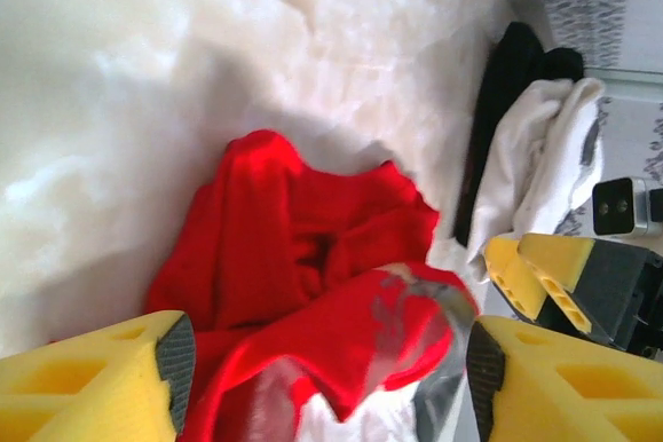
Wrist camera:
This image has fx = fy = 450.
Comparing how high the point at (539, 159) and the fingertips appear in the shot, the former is higher.
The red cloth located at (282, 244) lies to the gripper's left.
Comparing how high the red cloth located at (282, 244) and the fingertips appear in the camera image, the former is higher.
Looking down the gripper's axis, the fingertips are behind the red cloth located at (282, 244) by 49 millimetres.
